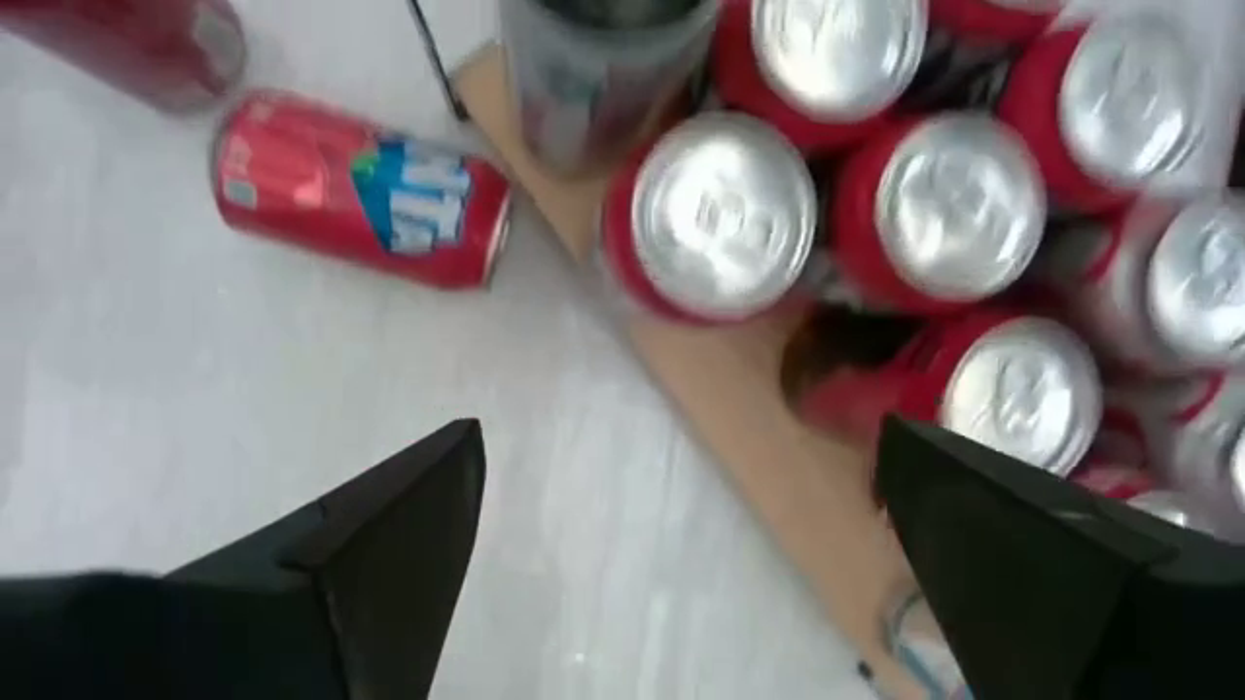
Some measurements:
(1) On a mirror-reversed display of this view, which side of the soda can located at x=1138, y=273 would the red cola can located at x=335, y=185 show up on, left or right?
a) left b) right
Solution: b
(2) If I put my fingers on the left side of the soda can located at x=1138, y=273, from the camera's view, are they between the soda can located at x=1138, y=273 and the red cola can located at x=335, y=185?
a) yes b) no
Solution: a
